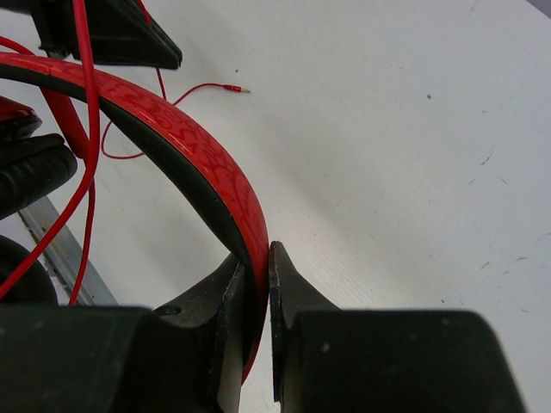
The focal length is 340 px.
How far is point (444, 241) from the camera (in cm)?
40.6
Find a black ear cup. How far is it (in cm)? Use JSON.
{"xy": [39, 163], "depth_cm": 13.0}
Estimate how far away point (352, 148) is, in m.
0.441
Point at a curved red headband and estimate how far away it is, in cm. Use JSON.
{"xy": [169, 137], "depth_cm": 10.0}
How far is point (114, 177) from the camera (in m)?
0.446
